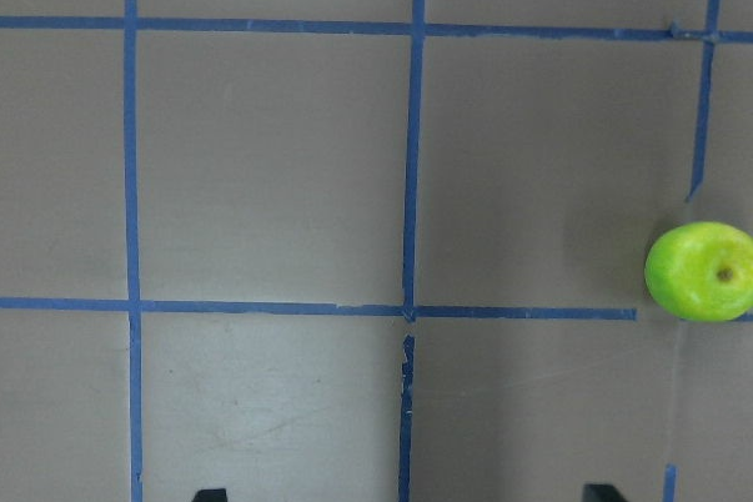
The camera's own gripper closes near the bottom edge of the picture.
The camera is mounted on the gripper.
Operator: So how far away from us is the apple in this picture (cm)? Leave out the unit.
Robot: 44.1
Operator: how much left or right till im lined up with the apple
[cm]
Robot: 24.6 right
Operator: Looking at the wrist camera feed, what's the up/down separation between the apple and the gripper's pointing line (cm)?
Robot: 4.4 up
